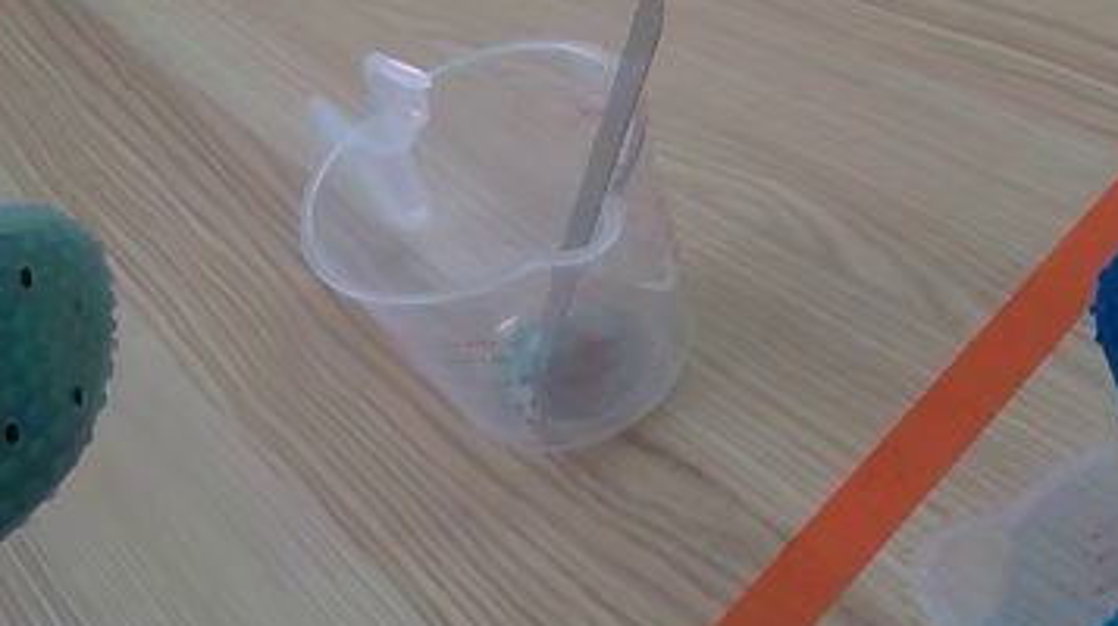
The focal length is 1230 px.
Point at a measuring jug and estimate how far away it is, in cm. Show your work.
Position in the image: (433, 217)
Endpoints: (476, 56), (507, 442)
Span in the image = sqrt((507 - 476)^2 + (442 - 56)^2) = 387 px
Physical span ≈ 10.9 cm
Depth = focal length * physical span / span in the image = 1230 * 10.9 / 387 = 34.6 cm
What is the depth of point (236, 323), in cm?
43.1
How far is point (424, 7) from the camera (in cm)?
53.7
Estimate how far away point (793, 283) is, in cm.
37.6
